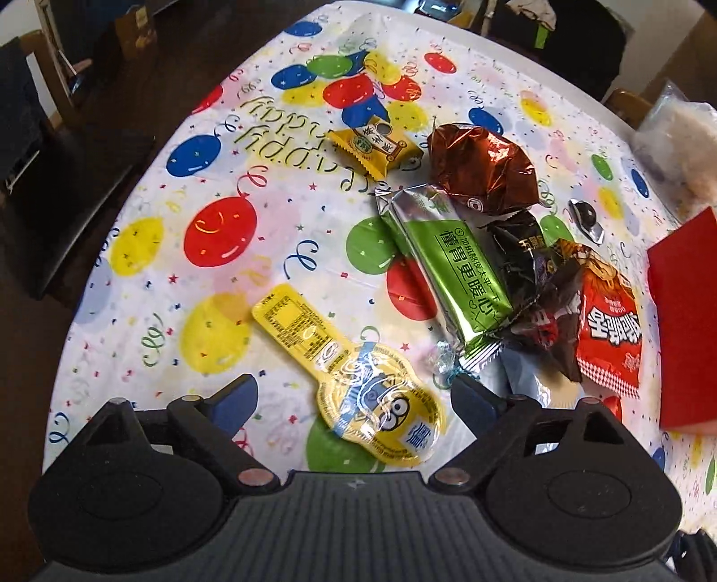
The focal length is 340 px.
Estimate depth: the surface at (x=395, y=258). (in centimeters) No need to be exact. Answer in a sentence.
The distance between the lens and the surface at (x=395, y=258) is 21 cm.
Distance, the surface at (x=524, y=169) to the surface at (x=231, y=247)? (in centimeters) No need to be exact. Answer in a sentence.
The distance separating the surface at (x=524, y=169) and the surface at (x=231, y=247) is roughly 19 cm.
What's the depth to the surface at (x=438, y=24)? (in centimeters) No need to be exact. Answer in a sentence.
The camera is separated from the surface at (x=438, y=24) by 37 cm.
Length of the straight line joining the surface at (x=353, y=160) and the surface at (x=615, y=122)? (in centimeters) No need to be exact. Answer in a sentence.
The vector from the surface at (x=353, y=160) to the surface at (x=615, y=122) has a length of 53 cm.
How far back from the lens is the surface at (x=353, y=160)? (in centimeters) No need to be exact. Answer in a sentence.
The camera's distance to the surface at (x=353, y=160) comes out to 23 cm.
